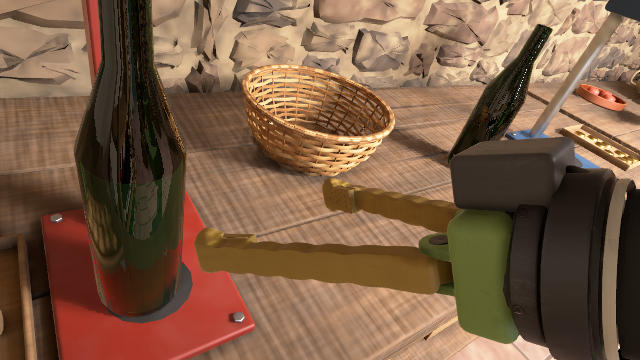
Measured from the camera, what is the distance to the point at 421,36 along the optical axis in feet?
3.361

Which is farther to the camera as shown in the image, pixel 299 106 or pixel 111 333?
pixel 299 106

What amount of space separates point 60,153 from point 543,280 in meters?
0.585

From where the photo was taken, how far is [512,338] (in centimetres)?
13.0

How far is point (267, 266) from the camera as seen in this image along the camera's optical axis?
0.188 m

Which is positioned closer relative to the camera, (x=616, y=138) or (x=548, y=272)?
(x=548, y=272)

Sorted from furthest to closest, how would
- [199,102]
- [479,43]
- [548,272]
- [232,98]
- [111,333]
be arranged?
[479,43]
[232,98]
[199,102]
[111,333]
[548,272]

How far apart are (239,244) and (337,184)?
0.356 ft

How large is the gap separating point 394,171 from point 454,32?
612mm

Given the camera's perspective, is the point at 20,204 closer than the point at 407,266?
No

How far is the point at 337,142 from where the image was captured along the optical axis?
20.61 inches

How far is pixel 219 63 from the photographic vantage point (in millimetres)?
746

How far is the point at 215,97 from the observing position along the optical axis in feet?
2.443

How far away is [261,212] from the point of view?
51.3cm

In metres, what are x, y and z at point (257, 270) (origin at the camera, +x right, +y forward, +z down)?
(-0.033, 0.192, 0.048)

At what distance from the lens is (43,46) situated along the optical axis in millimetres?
562

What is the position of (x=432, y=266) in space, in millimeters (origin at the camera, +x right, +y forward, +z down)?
(44, 142, 34)

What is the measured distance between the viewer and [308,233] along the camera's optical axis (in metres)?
0.503

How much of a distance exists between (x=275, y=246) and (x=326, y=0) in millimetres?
713

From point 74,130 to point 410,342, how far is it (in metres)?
0.563

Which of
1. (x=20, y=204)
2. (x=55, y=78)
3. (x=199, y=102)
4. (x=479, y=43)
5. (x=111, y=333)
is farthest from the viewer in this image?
(x=479, y=43)

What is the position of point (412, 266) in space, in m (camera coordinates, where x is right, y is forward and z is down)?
(0.037, 0.144, 0.034)

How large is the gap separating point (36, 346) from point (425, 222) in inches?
13.47
